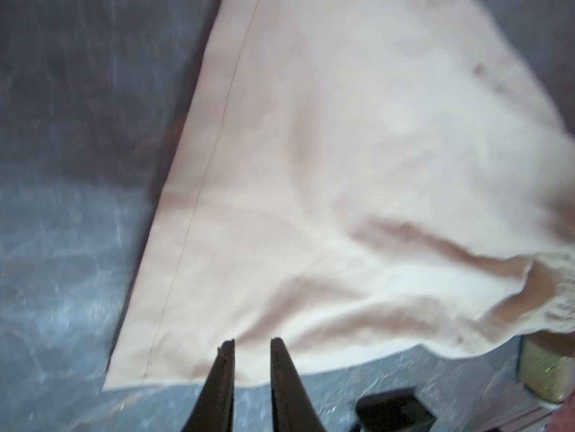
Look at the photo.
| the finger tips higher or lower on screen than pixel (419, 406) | Higher. |
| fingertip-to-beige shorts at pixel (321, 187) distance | 0.124m. |
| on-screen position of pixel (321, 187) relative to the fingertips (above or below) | Above. |
